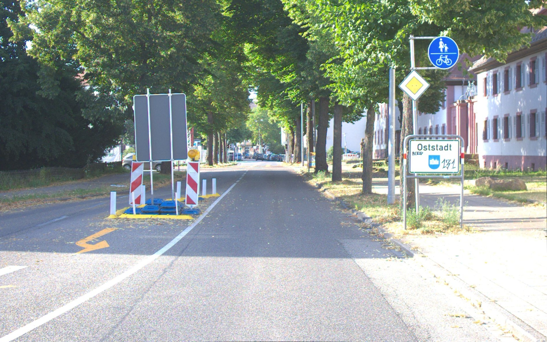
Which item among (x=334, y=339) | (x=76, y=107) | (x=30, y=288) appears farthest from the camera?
(x=76, y=107)

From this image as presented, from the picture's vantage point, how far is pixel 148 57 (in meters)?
40.2

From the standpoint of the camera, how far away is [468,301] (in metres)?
10.4

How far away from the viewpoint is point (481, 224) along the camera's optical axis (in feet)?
61.6

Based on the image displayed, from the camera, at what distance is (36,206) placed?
26.1 m

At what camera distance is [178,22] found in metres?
41.3

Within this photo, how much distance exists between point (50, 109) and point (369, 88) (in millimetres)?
27505

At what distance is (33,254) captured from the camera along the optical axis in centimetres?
1434

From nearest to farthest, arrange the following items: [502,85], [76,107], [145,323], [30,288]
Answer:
[145,323], [30,288], [76,107], [502,85]

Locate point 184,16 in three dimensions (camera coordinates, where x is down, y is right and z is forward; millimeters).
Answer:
(-6755, -3945, 43953)

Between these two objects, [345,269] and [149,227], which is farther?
[149,227]

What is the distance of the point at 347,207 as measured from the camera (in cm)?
2614

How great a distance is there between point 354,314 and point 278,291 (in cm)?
159

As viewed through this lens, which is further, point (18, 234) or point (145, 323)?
point (18, 234)

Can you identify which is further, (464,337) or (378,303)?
(378,303)

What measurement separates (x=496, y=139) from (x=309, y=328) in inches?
2399

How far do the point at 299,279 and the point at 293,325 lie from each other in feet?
10.3

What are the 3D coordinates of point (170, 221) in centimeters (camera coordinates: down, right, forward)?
(115, -217, 2089)

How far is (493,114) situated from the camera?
68.6m

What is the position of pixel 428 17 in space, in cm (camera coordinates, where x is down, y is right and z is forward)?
(-283, 299, 1860)

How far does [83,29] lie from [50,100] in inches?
500

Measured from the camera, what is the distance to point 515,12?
706 inches

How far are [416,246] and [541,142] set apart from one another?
142 feet
